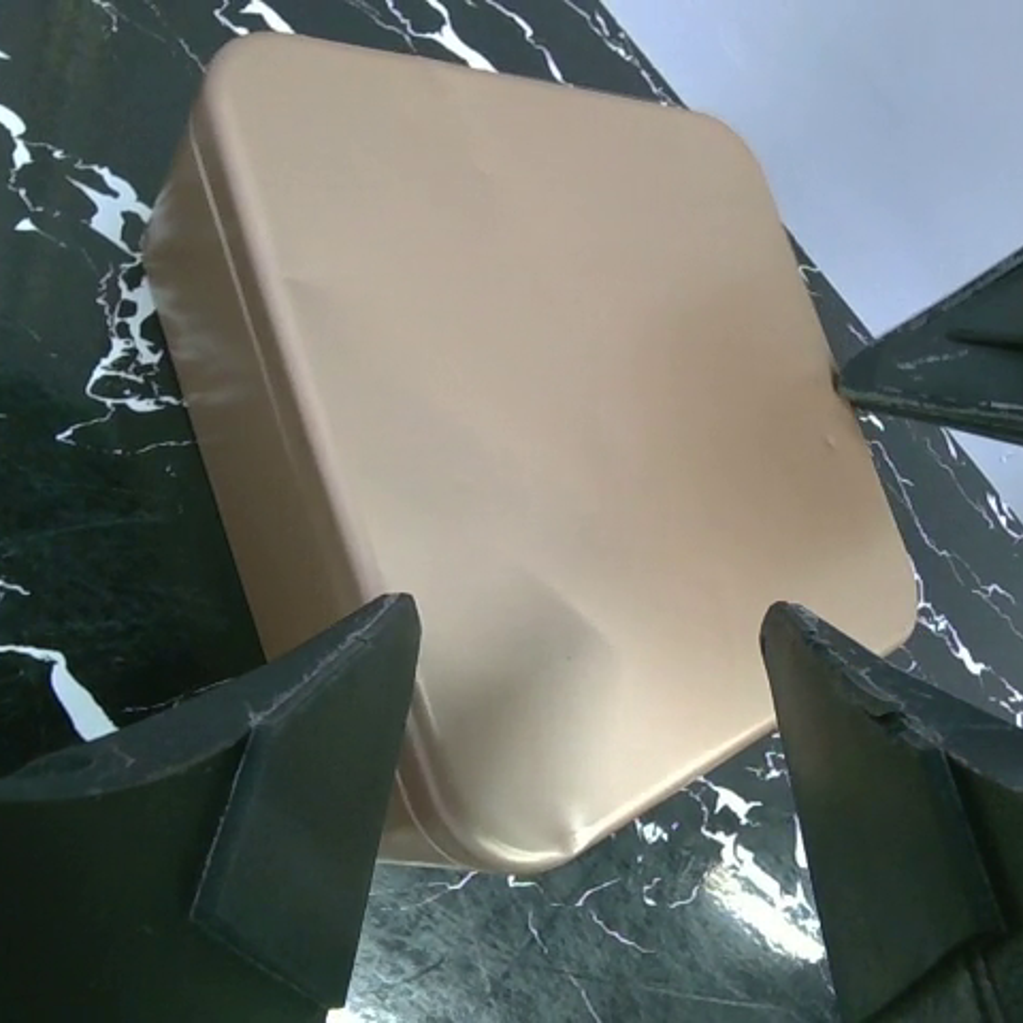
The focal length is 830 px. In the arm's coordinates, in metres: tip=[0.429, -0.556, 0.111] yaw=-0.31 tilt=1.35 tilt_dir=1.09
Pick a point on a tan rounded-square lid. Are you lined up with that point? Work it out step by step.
Tan rounded-square lid: at (516, 388)
Spot straight below the gripper: (515, 655)
Gap right in the picture ≈ -0.006 m
Gap up in the picture ≈ 0.060 m
Picture right, in the arm's axes = (cos(yaw), sin(yaw)) = (cos(-0.31), sin(-0.31)) = (0.952, -0.305)
Picture up, in the arm's axes = (-sin(yaw), cos(yaw)) = (0.305, 0.952)
Move = gap right × picture right + gap up × picture up = -0.006 × (0.952, -0.305) + 0.060 × (0.305, 0.952) = (0.013, 0.059) m
Target = tip + move = (0.429, -0.556) + (0.013, 0.059) = (0.442, -0.497) m
Length of the move = √(0.013² + 0.059²) = 0.060 m
Lined up (within 0.02 m)? 0.060 ≥ 0.02, so no
